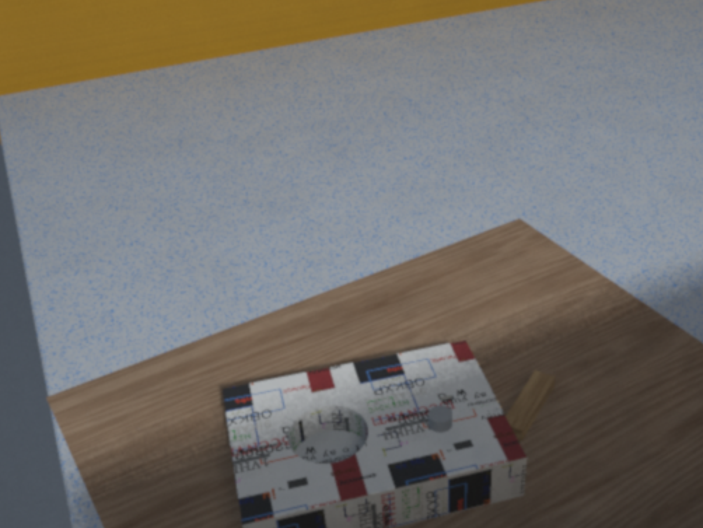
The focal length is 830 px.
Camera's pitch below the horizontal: 34°
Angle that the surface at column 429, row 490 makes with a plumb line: 0°
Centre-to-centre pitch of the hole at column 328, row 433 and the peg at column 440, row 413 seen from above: 0.074 m
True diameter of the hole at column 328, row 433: 0.052 m
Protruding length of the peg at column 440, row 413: 0.009 m
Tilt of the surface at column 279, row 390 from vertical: 90°
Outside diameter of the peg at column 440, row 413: 0.016 m
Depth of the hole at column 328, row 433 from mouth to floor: 0.024 m
